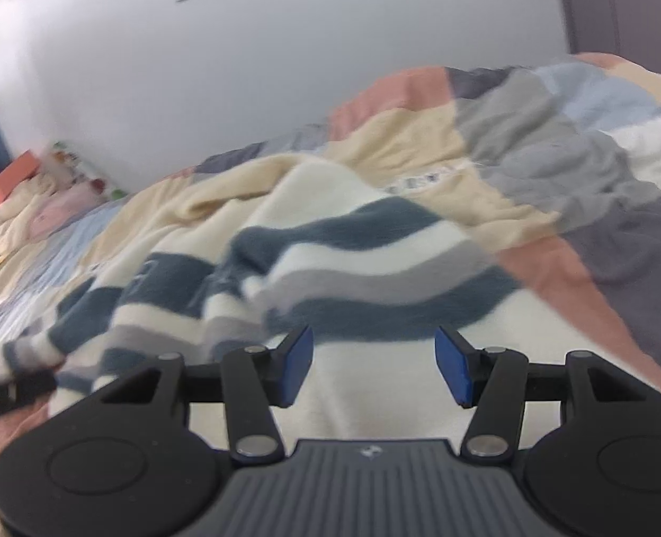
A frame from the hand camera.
Q1. Estimate how far from the lens the surface at x=512, y=16 is.
A1. It's roughly 4.1 ft from the lens.

Q2. need distance the surface at x=314, y=446 to the surface at x=512, y=16
A2. Straight line: 5.7 ft.

Q3. I want the one farther from the camera, the surface at x=226, y=212 or the surface at x=375, y=33.
A3. Probably the surface at x=375, y=33.

Q4. Answer this for the image: the surface at x=83, y=66 closer to the camera than the surface at x=314, y=446? True or false?
A4. false

Q5. Quick one: the surface at x=302, y=27 or the surface at x=522, y=382, which is farther out from the camera?
A5. The surface at x=302, y=27 is more distant.

Q6. how far is it the surface at x=226, y=212 to the surface at x=302, y=27
A6. It's about 4.1 ft.

